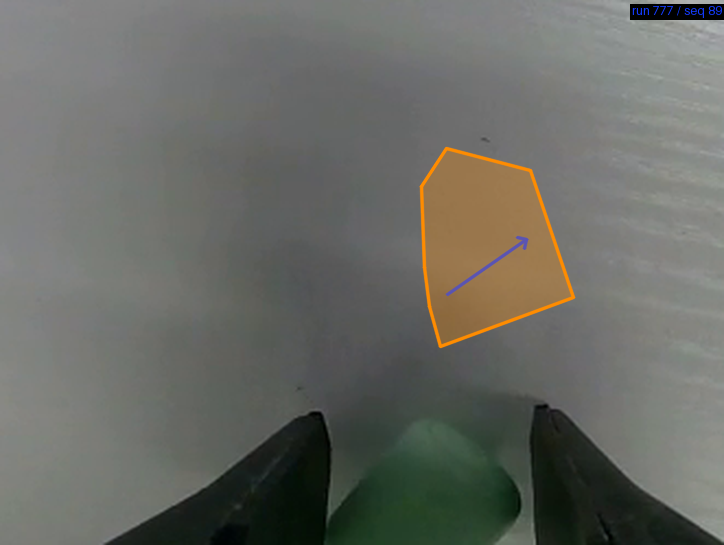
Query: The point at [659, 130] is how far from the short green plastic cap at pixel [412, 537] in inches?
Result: 3.0 inches
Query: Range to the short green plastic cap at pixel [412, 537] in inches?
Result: 5.5 inches
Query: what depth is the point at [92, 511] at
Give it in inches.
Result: 6.6 inches
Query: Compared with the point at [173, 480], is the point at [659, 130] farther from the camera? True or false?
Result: false
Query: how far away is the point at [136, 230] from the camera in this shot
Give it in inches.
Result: 6.1 inches
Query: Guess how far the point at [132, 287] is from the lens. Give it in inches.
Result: 6.2 inches
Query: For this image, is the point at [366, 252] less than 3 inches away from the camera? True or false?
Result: false
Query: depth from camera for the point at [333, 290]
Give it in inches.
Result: 5.9 inches
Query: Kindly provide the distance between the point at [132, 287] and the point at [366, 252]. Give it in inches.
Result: 1.7 inches
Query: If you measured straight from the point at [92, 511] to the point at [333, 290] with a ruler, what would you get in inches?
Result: 2.6 inches
